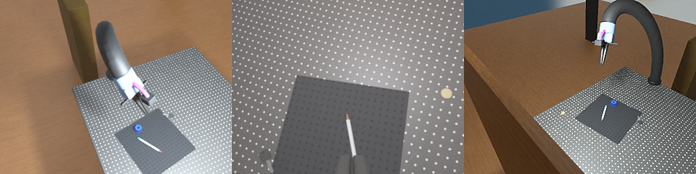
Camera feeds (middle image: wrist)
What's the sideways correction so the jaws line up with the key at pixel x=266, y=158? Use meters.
left by 0.189
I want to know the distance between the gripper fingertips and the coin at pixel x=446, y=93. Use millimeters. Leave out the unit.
365
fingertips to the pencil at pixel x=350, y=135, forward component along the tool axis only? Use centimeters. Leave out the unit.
26.2
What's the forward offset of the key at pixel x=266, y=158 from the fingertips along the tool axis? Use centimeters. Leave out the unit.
26.1
